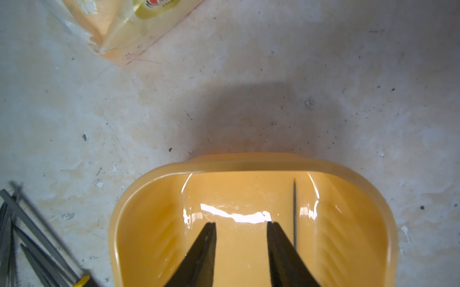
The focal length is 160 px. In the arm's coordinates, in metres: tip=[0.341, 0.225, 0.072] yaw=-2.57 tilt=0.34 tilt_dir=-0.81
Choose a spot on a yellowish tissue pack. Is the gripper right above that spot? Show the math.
Yellowish tissue pack: pixel (120, 26)
Going straight down, the gripper lands at: (241, 190)
Error right in the image: about -0.078 m
Error up in the image: about 0.117 m
Image right, in the arm's axes = (cos(yaw), sin(yaw)) = (cos(-2.57), sin(-2.57)) = (-0.841, -0.541)
Image up, in the arm's axes = (-sin(yaw), cos(yaw)) = (0.541, -0.841)
Move = error right * image right + error up * image up = -0.078 * (-0.841, -0.541) + 0.117 * (0.541, -0.841) = (0.129, -0.056) m
Goal = tip + move = (0.341, 0.225) + (0.129, -0.056) = (0.470, 0.169) m
Length of the move = sqrt(0.129^2 + (-0.056)^2) = 0.141 m
Lined up (within 0.02 m)? 0.141 >= 0.02, so no
